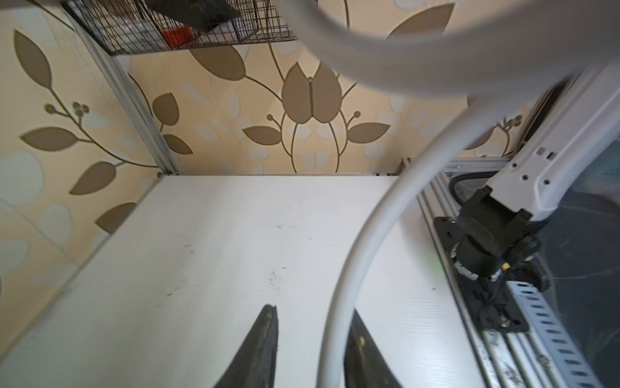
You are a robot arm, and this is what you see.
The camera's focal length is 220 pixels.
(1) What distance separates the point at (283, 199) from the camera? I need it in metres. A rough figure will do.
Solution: 0.54 metres
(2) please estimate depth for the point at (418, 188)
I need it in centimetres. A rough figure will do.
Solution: 6 centimetres
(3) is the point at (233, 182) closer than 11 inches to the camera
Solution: no
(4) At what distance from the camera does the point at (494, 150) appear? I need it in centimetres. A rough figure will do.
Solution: 58 centimetres
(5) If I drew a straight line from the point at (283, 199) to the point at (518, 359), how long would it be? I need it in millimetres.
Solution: 465 millimetres
